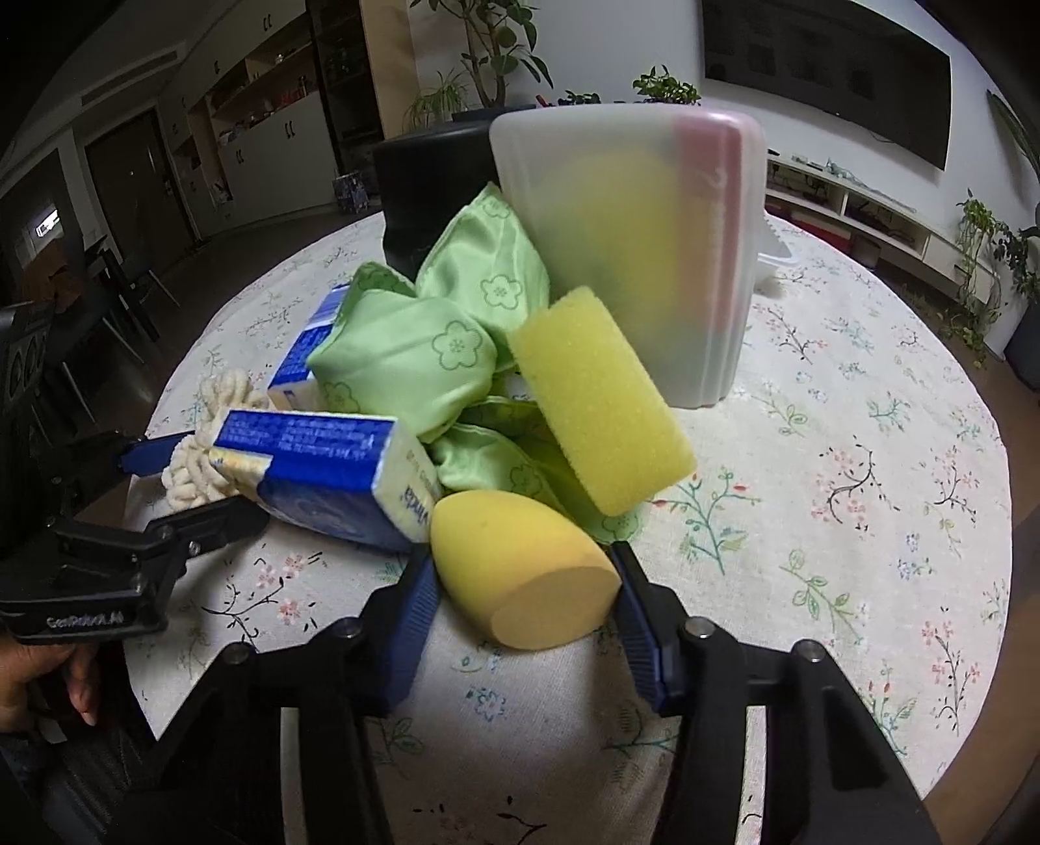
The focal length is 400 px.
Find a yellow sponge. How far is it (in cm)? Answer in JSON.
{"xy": [623, 441], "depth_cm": 8.9}
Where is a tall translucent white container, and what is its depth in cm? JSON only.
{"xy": [637, 203], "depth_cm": 11.1}
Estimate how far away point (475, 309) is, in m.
0.112
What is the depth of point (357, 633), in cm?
7.4
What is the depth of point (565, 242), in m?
0.133
